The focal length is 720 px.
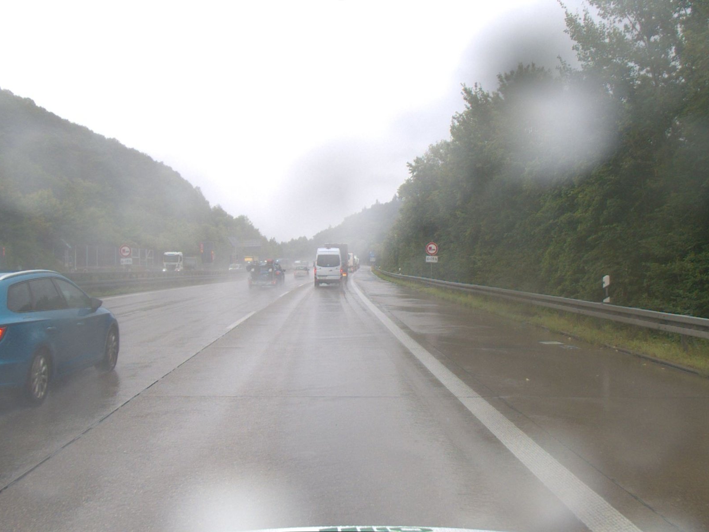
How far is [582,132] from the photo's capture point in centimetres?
2767

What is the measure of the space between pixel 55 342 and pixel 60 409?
0.83 metres

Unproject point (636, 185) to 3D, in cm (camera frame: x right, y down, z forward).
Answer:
(985, -266, 2517)

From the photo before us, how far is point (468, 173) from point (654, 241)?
1948cm

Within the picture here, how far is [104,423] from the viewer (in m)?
6.75

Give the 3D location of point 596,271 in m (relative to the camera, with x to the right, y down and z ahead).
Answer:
(8.11, 0.16, 24.13)

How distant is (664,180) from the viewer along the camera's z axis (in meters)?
19.5

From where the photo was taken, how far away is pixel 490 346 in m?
44.0

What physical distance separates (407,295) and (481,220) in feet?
21.9

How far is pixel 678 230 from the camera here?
788 inches

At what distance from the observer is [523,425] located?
6807 mm

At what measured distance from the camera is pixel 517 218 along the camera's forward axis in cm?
3621

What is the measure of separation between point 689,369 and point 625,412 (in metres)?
3.89

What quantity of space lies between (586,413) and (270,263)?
120 ft

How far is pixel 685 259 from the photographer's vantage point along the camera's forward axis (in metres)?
19.4

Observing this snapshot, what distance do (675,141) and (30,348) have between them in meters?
19.6

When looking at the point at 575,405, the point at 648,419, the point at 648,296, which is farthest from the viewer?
the point at 648,296

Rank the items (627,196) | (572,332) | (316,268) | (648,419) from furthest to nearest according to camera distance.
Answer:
(316,268) → (627,196) → (572,332) → (648,419)

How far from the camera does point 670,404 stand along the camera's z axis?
800 cm

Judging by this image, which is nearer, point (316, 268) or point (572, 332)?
point (572, 332)

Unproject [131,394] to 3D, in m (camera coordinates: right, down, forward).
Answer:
(-2.58, 1.42, 8.24)

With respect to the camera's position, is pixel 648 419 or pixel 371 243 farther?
pixel 371 243

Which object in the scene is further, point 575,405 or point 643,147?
point 643,147
